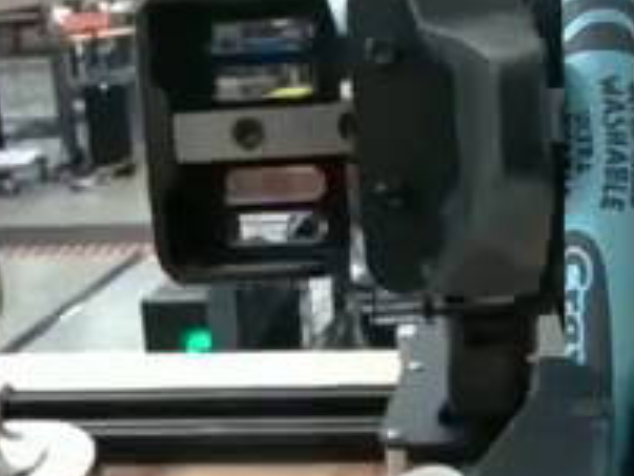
Input: Looking at this photo, is the spot at (134,433) farther from the camera than the dark teal crayon at (594,133)? True or false?
Output: true
Input: checking depth order, the spot at (585,335) or the spot at (389,102) nearer the camera?
Output: the spot at (585,335)
Input: Depth reading at the spot at (86,316)?
Output: roughly 147.9 inches
Input: Please determine how far apart the spot at (585,335) and the dark teal crayon at (594,133) are.
Output: roughly 0.9 inches
Input: How far off is the spot at (260,20) from whoever took this picture?
Output: roughly 8.0 inches
Input: distance from camera to the spot at (294,310)?
Output: roughly 92.9 inches
Input: How far is the spot at (86,316) away from the spot at (48,121)?
Output: roughly 105.5 inches
